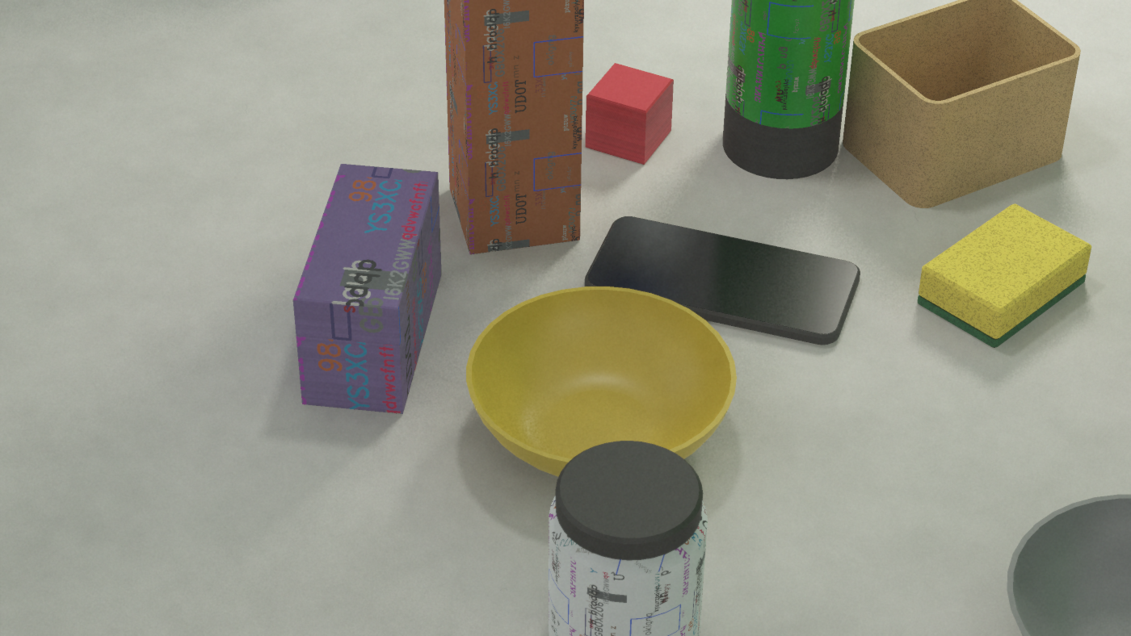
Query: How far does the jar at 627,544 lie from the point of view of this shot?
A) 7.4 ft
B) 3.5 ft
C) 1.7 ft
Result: B) 3.5 ft
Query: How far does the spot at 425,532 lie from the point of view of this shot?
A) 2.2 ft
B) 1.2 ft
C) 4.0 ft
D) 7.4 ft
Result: C) 4.0 ft
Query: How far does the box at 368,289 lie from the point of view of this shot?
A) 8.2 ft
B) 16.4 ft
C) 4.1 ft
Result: C) 4.1 ft
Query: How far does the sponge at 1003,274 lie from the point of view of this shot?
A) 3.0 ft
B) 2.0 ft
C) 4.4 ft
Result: C) 4.4 ft
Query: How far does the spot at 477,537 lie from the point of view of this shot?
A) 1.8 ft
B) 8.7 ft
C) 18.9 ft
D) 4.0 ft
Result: D) 4.0 ft
